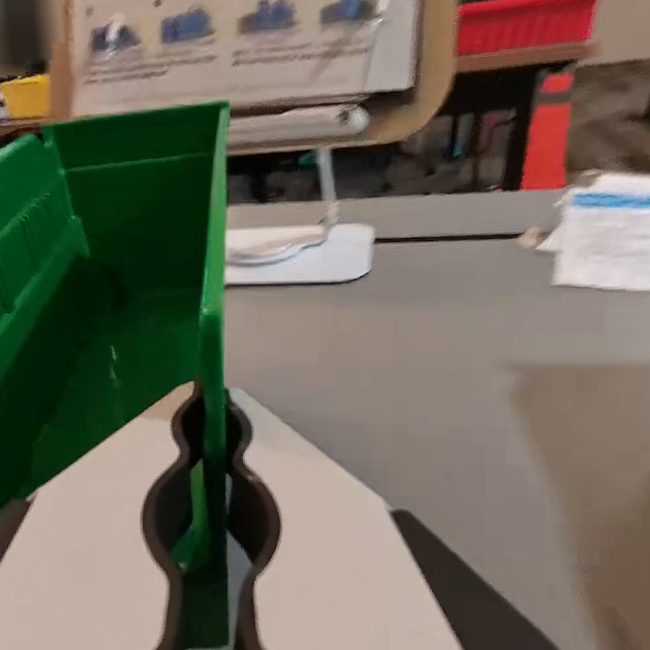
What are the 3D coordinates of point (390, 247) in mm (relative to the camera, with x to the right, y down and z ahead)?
(59, -71, 678)

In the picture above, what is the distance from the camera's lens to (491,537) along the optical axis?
0.964 ft

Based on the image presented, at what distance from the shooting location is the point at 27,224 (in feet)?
0.910

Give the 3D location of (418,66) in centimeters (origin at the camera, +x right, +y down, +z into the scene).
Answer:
(6.2, -18.6, 52.9)

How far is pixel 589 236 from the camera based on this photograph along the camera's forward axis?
666 millimetres

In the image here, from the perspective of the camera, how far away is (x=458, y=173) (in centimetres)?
397.5

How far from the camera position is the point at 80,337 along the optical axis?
0.313 m

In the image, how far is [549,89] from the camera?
3.259 metres

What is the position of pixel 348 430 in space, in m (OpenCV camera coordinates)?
(0.012, 0.067, 0.376)

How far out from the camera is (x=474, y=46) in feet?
6.079

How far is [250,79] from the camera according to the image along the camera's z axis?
53.5 cm

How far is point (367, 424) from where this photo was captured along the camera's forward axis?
38.3 cm
